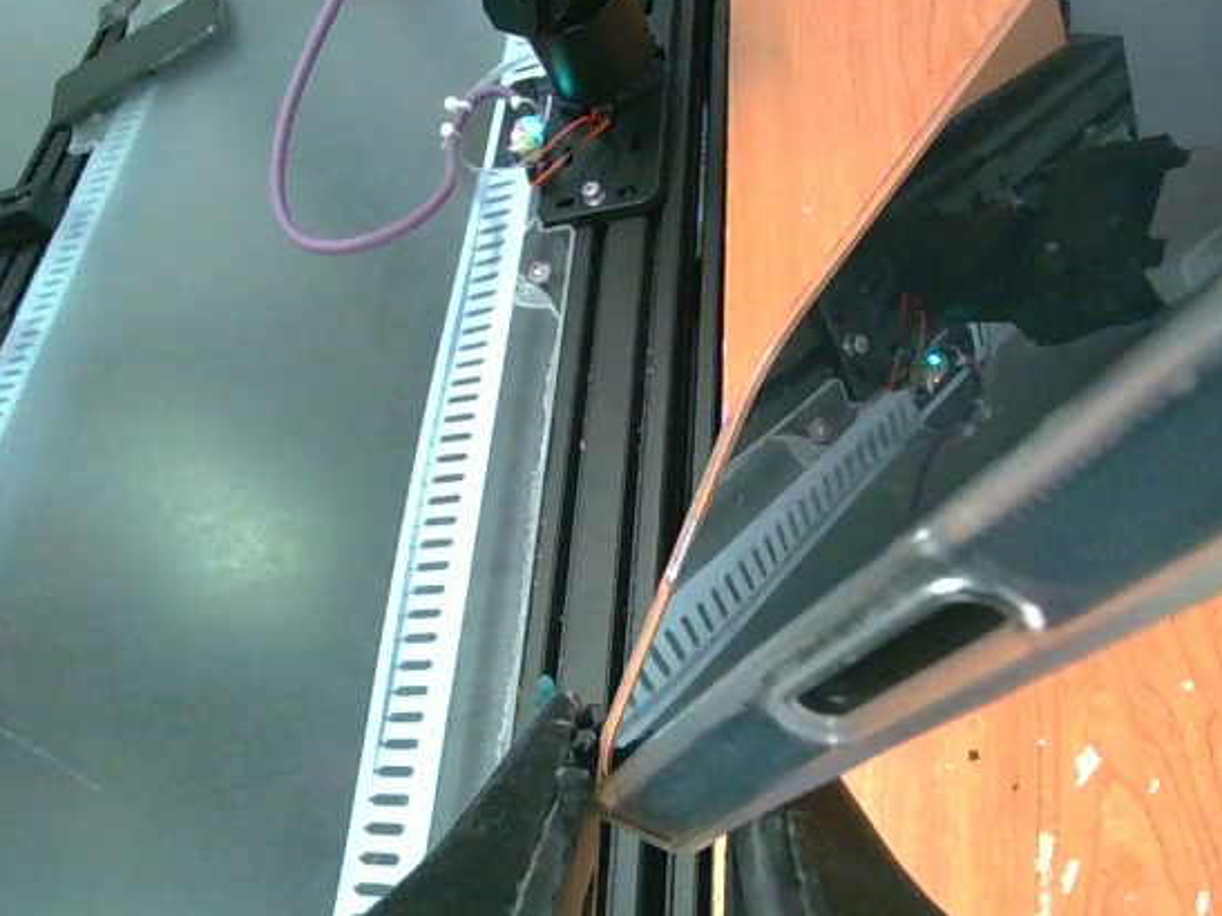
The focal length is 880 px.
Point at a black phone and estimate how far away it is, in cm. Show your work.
Position in the image: (101, 79)
Edges: (53, 114), (222, 1)
Size in pixels = √((222 − 53)² + (114 − 1)²) = 203 px
True size ≈ 17.2 cm
Depth = focal length × true size / size in pixels = 880 × 17.2 / 203 = 74.6 cm
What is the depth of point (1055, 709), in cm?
29.3
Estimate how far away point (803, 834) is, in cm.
6.4
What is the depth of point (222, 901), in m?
0.362
